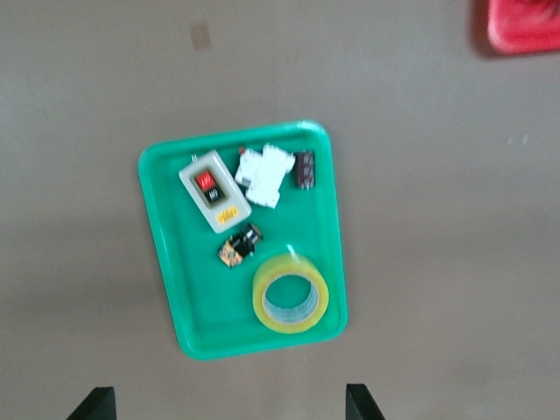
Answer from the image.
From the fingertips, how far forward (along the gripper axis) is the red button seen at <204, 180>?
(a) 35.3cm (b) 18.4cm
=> a
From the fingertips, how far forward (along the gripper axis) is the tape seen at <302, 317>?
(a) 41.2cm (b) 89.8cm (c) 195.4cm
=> a
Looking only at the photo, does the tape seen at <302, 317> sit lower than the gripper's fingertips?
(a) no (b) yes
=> a
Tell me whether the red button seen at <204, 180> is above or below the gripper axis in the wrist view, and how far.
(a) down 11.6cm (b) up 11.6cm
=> b
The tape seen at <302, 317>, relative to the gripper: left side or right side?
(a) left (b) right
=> b
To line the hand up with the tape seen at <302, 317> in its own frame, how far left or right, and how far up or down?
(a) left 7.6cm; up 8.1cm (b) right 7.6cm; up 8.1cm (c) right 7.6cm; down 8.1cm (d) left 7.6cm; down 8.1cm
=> c
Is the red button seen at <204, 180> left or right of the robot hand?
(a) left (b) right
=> a
